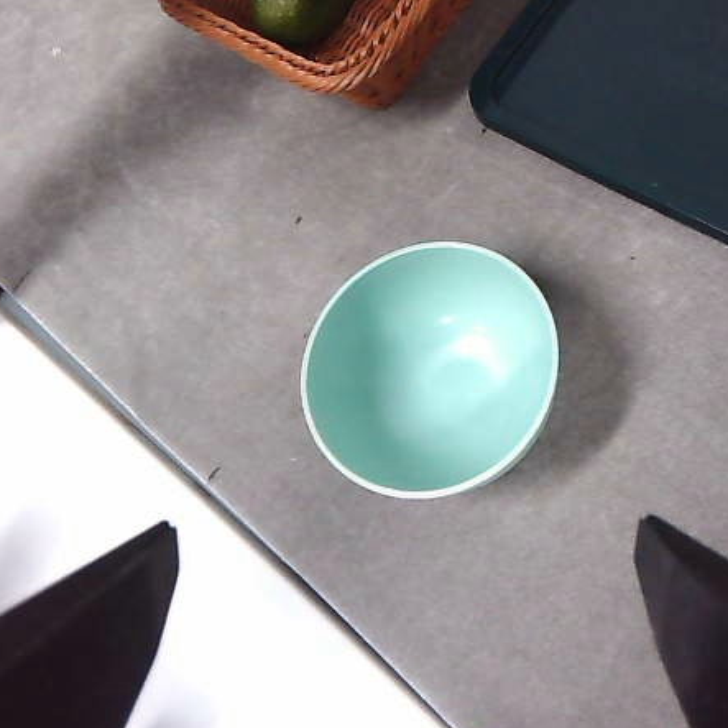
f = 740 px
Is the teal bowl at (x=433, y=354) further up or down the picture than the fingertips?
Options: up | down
up
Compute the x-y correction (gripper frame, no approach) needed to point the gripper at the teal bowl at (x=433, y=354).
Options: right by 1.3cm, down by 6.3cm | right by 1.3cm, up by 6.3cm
right by 1.3cm, down by 6.3cm
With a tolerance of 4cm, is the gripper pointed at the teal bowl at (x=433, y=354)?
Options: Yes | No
No
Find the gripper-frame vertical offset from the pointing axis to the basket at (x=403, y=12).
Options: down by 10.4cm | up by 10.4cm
up by 10.4cm
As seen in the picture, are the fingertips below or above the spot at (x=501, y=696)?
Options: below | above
above
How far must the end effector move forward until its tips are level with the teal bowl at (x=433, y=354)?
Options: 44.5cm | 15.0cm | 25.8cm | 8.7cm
25.8cm
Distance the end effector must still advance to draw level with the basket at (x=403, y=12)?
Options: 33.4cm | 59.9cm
33.4cm
